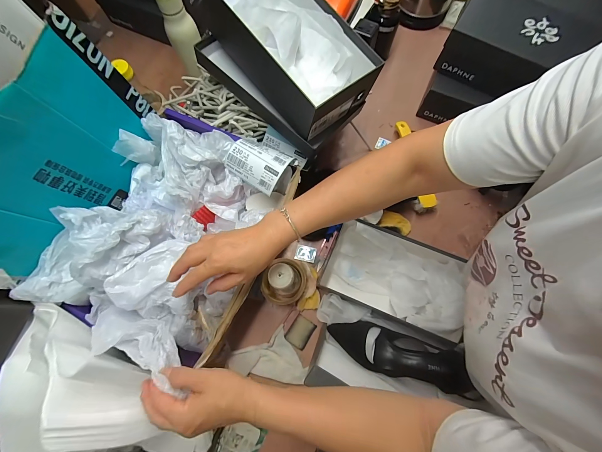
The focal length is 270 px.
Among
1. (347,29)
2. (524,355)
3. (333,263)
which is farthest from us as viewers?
(333,263)

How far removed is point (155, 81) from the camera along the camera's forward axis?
0.748 metres

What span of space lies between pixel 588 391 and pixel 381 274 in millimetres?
392

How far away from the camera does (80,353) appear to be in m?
0.345

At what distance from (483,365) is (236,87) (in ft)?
1.809

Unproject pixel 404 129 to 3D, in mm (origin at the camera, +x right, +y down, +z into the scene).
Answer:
(251, -234, 643)

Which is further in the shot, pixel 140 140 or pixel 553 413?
pixel 140 140

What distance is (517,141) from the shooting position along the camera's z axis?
240 millimetres

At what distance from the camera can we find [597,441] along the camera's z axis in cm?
16.6

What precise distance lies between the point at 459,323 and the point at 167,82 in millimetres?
903

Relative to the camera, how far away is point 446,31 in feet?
2.544

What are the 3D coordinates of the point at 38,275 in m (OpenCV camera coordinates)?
(-0.399, 0.075, 0.403)

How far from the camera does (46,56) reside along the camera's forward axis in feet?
1.038

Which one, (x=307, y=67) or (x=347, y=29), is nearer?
(x=347, y=29)

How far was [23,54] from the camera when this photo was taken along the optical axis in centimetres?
29.2

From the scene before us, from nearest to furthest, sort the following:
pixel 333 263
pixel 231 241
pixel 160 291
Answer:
pixel 231 241 → pixel 160 291 → pixel 333 263

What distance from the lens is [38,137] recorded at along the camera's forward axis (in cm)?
33.7

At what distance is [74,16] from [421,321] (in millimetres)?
2429

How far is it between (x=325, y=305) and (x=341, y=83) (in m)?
0.428

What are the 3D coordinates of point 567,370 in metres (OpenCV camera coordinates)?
(0.191, 0.103, 0.190)

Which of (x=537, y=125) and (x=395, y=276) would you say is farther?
(x=395, y=276)

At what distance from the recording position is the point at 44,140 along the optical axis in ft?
1.129

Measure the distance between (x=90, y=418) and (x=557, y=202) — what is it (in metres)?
0.510
